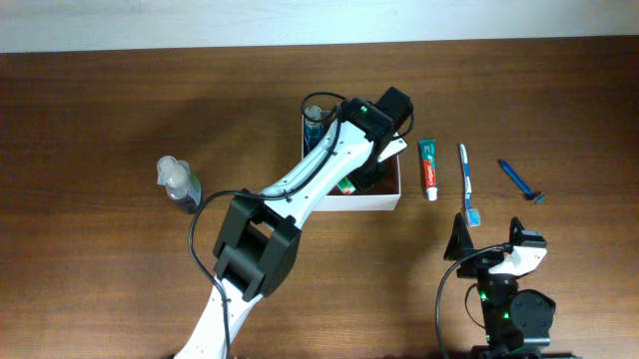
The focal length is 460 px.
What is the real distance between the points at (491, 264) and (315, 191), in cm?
32.3
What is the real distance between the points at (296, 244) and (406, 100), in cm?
31.3
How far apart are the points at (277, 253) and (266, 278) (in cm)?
4.4
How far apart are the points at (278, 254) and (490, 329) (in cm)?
36.3
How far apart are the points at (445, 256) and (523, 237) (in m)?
0.131
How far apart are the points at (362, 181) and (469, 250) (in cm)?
21.4
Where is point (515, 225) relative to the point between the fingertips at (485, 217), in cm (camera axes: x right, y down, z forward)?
4.8, 1.3, -0.7
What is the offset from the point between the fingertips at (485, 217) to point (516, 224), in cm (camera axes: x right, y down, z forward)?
4.9, 1.1, -0.9
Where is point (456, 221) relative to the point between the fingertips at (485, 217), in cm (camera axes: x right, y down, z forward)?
-5.3, 0.6, -1.2
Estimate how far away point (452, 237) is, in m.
0.759
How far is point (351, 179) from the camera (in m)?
0.812
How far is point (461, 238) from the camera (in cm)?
71.4
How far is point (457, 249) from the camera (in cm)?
71.3
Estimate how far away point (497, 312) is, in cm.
65.0
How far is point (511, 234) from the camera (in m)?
0.779
